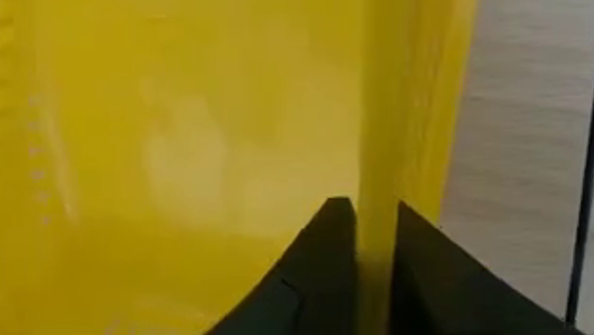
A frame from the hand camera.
Depth ordering question: the point at 296,313 in front of the point at 77,197 relative to the camera?
(A) Yes
(B) No
A

Is the point at 328,61 farther from the camera than the point at 303,311?
(A) Yes
(B) No
A

If I'm looking through this camera, how far away is the point at 459,256?
(A) 5.5 centimeters
(B) 11.8 centimeters
(C) 8.1 centimeters
C

Work out how far the point at 492,94 is from the camera's viewpoint.
(A) 13.3 centimeters
(B) 6.0 centimeters
(C) 8.9 centimeters
(D) 19.9 centimeters
D

